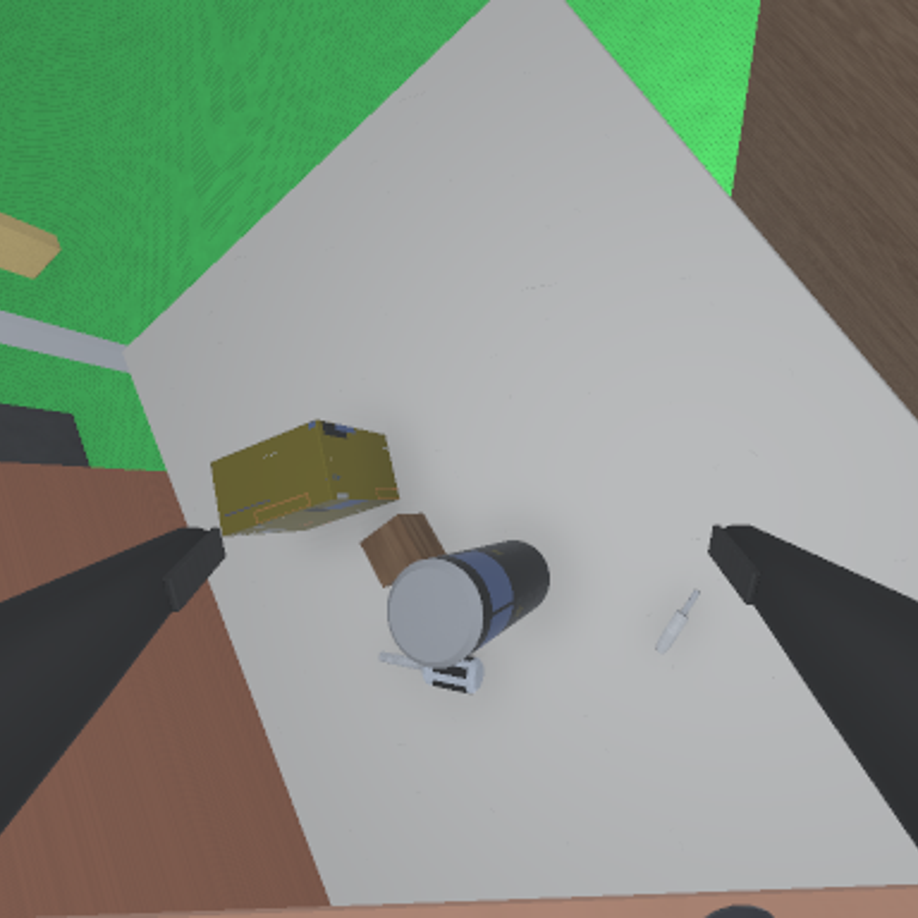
Input: how much distance between gripper fingers and the screwdriver
[m] Round it. Reply in plain English.
Output: Something like 0.30 m.
Input: How close are the fingertips to the block at (400, 546), distance-wise? [m] Round it. Reply in plain English.
Output: 0.28 m.
Input: Is the box at (302, 479) further left than the gripper is? (yes/no)
Output: yes
Input: Figure out whether the plug lies left or right of the hand. Reply in plain English.
Output: My answer: right.
Input: In your own frame, how far and which ways do you need to move to touch the can? [m] Round it. Reply in plain English.
Output: The move is 0.01 m left, 0.10 m down and 0.11 m forward.
